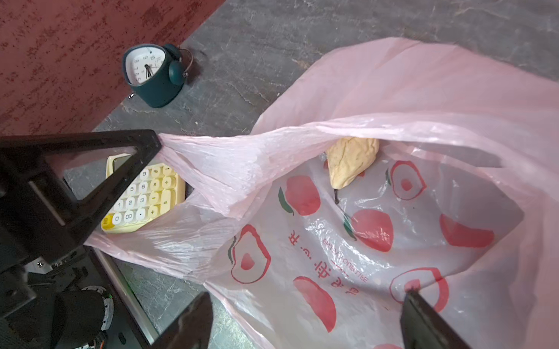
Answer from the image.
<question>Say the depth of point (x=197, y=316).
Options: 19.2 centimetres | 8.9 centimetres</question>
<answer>8.9 centimetres</answer>
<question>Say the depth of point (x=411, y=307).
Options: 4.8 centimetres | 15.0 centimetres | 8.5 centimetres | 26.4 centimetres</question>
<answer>8.5 centimetres</answer>
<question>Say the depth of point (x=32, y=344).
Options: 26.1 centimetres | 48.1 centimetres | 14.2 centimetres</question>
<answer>26.1 centimetres</answer>
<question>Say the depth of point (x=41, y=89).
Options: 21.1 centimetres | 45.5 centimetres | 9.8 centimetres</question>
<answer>45.5 centimetres</answer>
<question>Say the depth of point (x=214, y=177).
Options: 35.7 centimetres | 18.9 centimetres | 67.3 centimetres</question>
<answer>18.9 centimetres</answer>
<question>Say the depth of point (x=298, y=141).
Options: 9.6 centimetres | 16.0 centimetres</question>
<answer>16.0 centimetres</answer>
